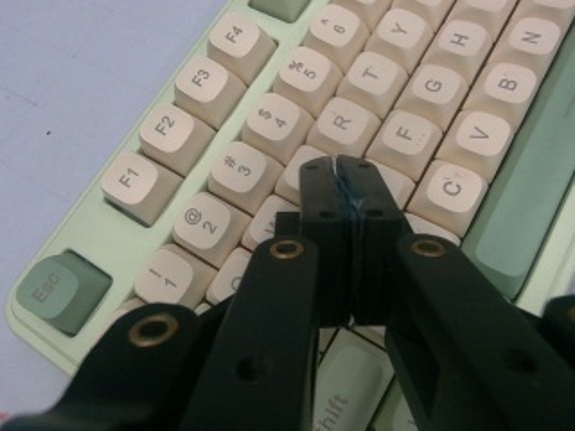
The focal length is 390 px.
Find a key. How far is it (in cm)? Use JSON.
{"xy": [139, 184], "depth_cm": 11.5}
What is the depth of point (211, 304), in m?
0.110
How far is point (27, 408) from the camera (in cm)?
13.7
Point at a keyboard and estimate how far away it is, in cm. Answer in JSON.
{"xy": [482, 94], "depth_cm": 11.6}
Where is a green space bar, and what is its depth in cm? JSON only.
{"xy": [505, 236], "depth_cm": 10.3}
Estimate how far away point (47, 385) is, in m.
0.138
